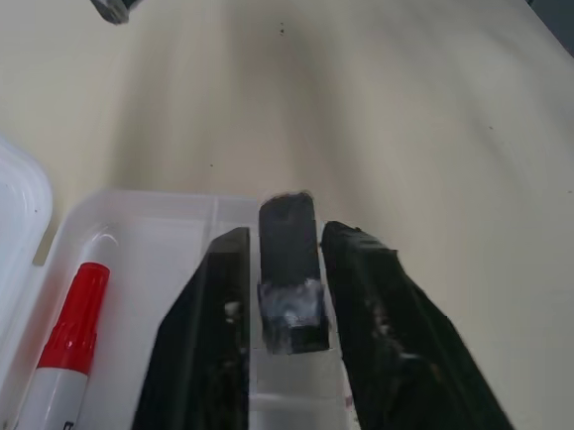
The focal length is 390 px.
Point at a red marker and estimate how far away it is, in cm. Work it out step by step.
Position in the image: (49, 415)
Edges: (43, 349), (90, 365)
Size in the image = √((90 - 43)² + (365 - 349)²) = 50 px
True size ≈ 1.4 cm
Distance from the camera = focal length × true size / size in the image = 390 × 1.4 / 50 = 10.9 cm
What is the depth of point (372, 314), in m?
0.07
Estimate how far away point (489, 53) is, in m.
0.23
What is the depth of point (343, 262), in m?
0.08
